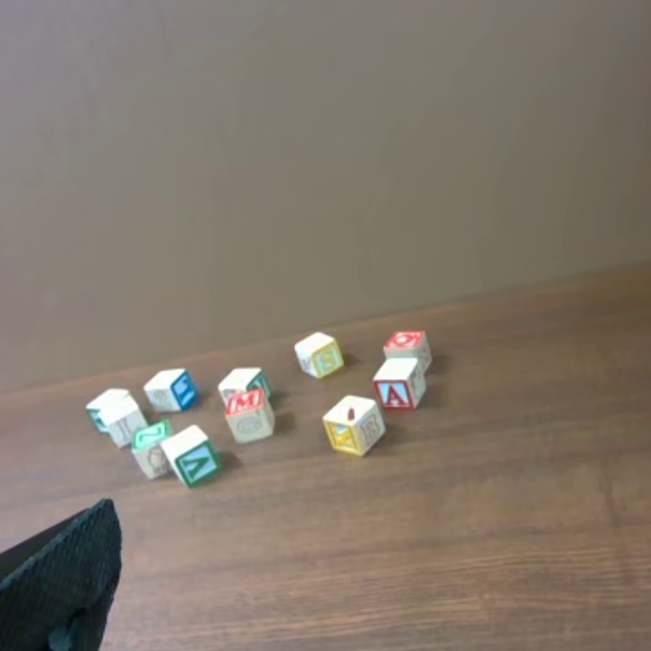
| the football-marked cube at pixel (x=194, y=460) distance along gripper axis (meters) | 0.29 |
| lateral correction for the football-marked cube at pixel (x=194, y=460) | left |
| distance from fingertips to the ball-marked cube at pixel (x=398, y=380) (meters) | 0.36 |
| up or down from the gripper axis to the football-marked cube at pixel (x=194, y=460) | down |
